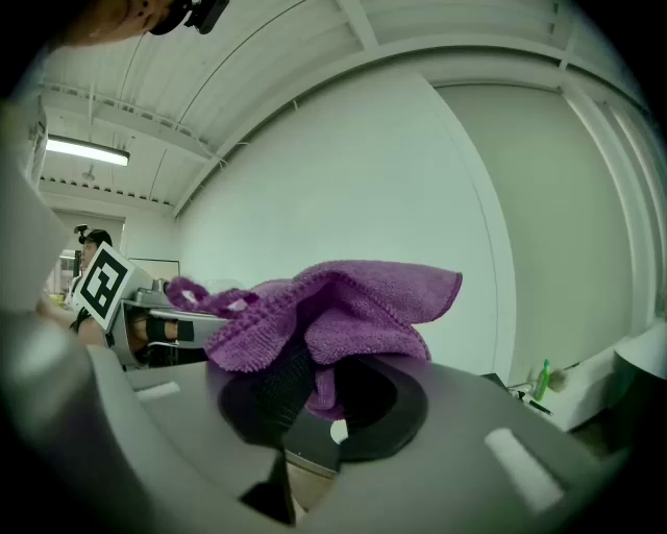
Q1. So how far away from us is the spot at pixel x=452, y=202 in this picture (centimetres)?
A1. 56.8

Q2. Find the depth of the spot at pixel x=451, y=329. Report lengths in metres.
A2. 0.557

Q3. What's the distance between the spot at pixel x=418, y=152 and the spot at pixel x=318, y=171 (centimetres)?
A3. 57.8

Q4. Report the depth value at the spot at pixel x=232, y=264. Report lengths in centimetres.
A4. 129.1

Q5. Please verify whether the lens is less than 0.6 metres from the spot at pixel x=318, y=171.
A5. No.

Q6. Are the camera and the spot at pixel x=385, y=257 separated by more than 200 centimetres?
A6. No.

